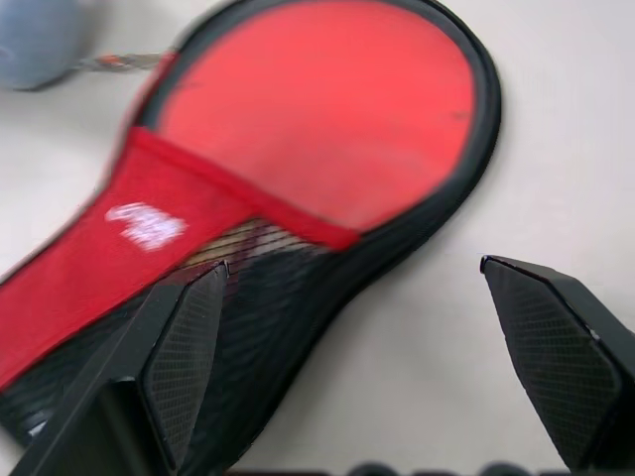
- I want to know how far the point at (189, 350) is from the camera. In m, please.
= 0.074
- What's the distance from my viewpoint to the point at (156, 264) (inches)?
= 6.0
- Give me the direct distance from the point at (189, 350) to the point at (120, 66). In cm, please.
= 21.0
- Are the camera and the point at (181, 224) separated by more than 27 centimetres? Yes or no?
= no
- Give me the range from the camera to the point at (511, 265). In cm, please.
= 9.1
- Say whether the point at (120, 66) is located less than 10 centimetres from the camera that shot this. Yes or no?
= no
